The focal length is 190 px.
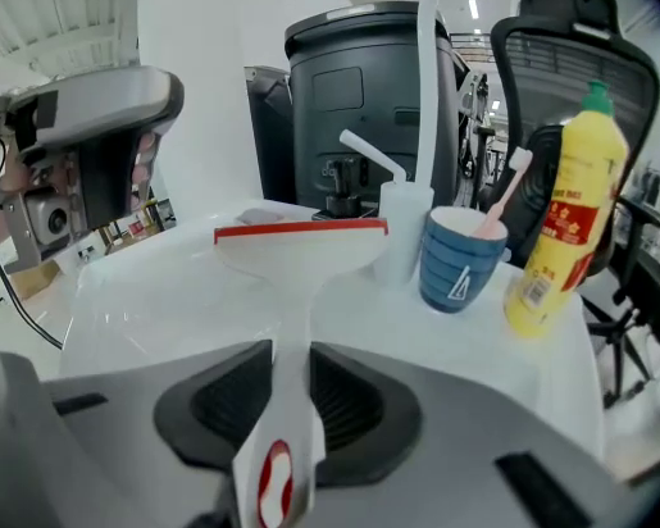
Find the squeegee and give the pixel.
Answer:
(300, 231)

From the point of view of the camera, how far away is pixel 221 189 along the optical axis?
0.44 meters

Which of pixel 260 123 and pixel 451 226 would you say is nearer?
pixel 451 226

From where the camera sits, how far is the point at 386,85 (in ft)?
1.29

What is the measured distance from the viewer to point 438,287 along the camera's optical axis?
180mm

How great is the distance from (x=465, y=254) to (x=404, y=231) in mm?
66

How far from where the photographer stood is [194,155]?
35.5cm

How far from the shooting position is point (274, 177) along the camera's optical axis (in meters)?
0.86

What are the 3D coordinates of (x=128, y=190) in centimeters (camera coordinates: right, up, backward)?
(-12.7, 4.6, -7.8)

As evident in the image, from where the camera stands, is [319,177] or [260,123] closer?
[319,177]

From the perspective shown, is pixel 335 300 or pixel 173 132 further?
pixel 173 132

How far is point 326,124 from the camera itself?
1.681ft

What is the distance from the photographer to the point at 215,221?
0.42 metres

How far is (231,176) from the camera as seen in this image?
1.474 feet

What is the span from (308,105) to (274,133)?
0.36 meters

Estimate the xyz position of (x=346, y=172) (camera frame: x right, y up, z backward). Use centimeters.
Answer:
(2.2, 11.0, -22.0)

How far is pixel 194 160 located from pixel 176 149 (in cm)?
5.3

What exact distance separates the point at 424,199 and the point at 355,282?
129 mm
